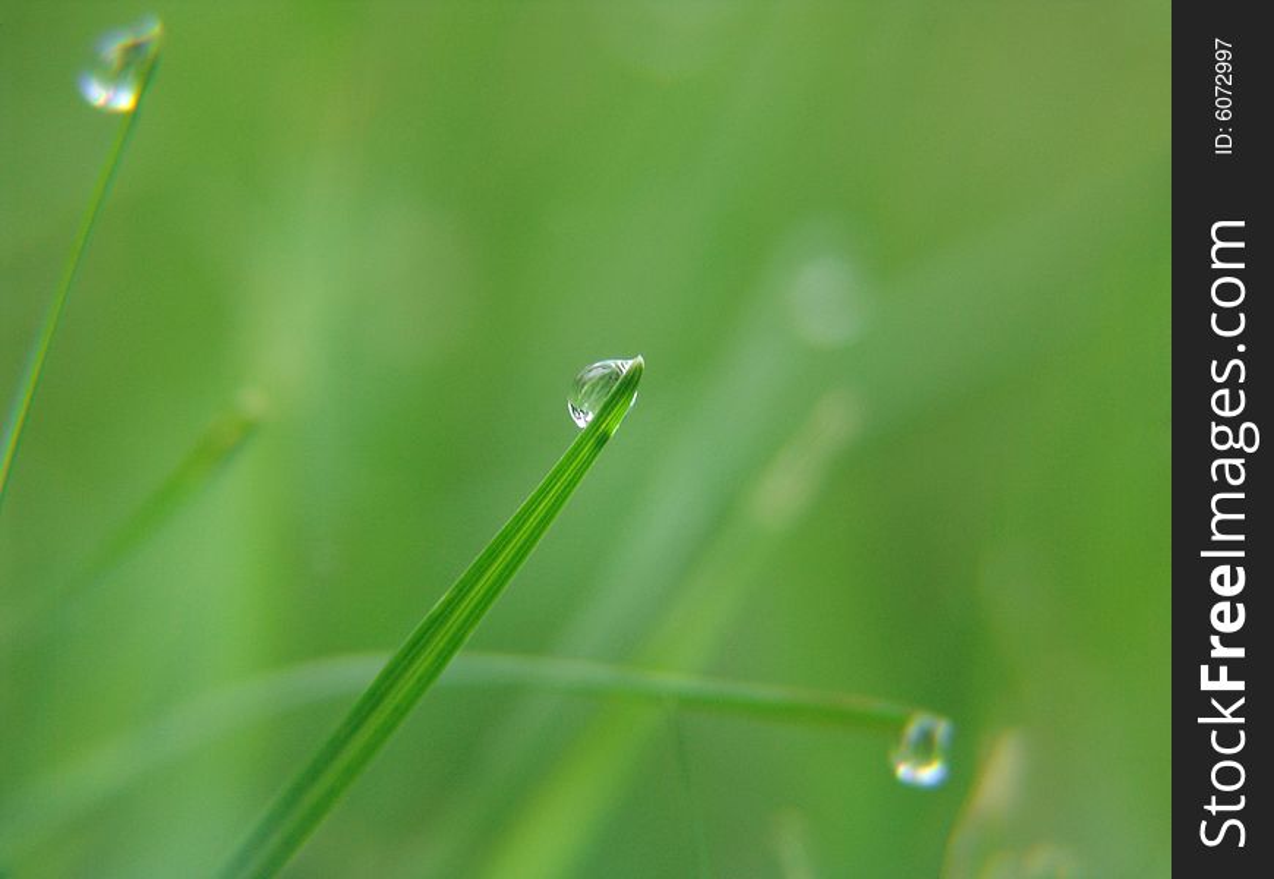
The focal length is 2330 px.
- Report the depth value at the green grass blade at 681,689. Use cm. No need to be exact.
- The camera is separated from the green grass blade at 681,689 by 5 cm.
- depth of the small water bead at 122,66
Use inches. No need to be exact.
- The camera sees the small water bead at 122,66 at a depth of 2 in.
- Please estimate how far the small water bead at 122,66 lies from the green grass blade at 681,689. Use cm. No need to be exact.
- distance from the small water bead at 122,66 to the green grass blade at 681,689 is roughly 2 cm
